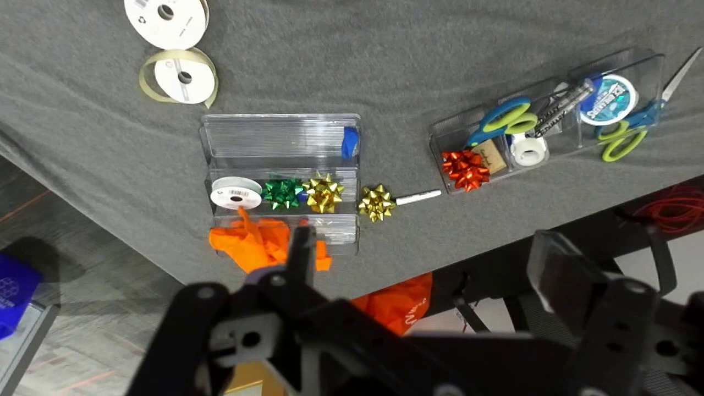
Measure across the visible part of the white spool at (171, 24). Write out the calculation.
True size ≈ 9.7 cm
Endpoints: (132, 24), (207, 24)
Size in pixels = 207 − 132 = 75 px
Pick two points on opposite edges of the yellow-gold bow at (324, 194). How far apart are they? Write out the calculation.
True size ≈ 6.1 cm
Endpoints: (308, 198), (343, 190)
Size in pixels = √((343 − 308)² + (198 − 190)²) = 36 px
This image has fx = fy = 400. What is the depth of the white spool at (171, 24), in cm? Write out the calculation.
Depth = focal length × true size / size in pixels = 400 × 9.7 / 75 = 51.7 cm
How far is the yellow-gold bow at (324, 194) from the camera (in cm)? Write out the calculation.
Depth = focal length × true size / size in pixels = 400 × 6.1 / 36 = 67.8 cm
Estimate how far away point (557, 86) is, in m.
0.62
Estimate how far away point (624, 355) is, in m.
0.08
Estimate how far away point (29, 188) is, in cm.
158.6
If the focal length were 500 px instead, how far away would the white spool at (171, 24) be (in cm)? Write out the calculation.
Depth = focal length × true size / size in pixels = 500 × 9.7 / 75 = 64.7 cm
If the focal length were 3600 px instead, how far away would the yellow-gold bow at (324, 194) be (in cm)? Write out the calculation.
Depth = focal length × true size / size in pixels = 3600 × 6.1 / 36 = 610.0 cm
